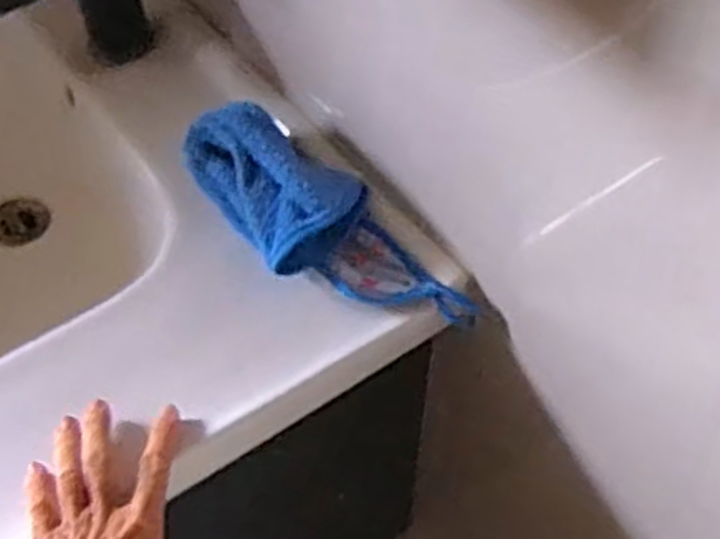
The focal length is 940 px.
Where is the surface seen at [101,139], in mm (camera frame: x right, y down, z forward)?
(-245, -123, 882)

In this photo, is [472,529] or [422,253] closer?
[422,253]

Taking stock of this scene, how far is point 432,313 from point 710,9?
0.31 meters

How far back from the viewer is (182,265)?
69.8cm

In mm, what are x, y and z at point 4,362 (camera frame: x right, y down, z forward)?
(-244, 64, 634)

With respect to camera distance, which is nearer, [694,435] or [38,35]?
[694,435]

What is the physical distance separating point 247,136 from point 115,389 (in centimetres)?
20.6

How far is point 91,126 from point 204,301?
0.28 m

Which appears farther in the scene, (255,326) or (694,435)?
(255,326)

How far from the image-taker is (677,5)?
1.287 ft

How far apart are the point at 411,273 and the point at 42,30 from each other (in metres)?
0.41

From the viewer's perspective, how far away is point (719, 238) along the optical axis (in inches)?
17.89

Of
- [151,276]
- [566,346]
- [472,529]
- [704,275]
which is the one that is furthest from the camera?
[472,529]

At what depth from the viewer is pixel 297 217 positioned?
653mm

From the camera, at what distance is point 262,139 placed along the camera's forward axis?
686 mm

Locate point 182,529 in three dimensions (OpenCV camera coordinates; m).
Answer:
(-0.195, 0.287, 1.024)

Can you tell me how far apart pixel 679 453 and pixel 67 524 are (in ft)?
1.21

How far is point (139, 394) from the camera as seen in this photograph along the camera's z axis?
0.65 m

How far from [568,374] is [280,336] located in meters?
0.20

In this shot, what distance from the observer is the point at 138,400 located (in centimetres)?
64.8

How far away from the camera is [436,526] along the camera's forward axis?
117.4 cm

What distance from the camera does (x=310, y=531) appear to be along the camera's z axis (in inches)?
44.39

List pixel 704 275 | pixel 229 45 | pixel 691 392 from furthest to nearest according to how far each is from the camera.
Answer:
1. pixel 229 45
2. pixel 691 392
3. pixel 704 275
